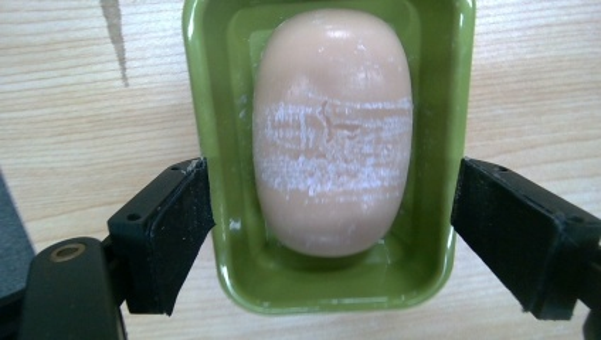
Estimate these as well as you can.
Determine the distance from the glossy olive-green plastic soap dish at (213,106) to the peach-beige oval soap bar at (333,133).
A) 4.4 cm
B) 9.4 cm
A
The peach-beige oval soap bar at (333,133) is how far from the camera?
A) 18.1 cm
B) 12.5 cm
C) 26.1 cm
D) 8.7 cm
D
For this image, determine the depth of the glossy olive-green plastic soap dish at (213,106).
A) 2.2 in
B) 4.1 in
B
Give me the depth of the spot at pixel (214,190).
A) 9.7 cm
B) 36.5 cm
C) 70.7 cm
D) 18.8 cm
A
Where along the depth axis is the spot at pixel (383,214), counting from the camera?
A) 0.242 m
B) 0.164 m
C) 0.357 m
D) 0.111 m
D
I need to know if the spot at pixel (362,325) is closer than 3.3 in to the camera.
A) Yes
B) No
B
